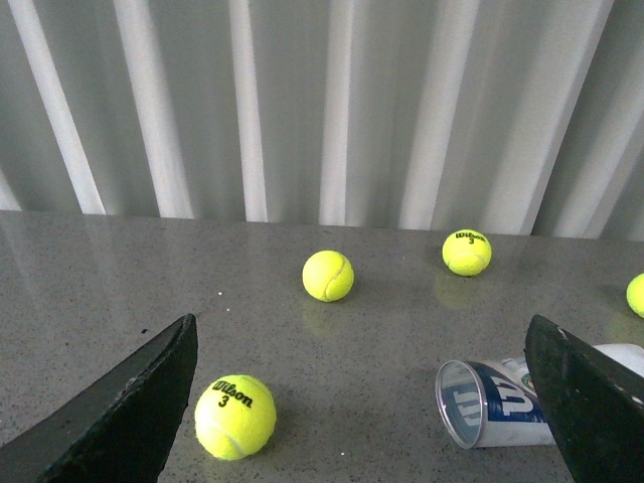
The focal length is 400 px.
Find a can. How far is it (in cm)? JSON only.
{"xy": [494, 404], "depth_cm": 31.7}
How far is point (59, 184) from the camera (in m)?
0.719
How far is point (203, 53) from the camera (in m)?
0.588
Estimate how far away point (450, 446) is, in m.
0.365
